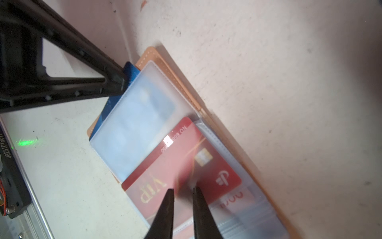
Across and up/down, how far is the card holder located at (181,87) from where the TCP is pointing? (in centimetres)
left by 0.0; up by 6.3

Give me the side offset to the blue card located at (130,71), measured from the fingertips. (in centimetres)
left by 4.0

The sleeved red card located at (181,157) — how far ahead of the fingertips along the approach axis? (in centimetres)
1.1

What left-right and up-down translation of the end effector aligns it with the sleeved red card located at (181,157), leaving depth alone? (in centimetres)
left by 0.0; up by 2.3

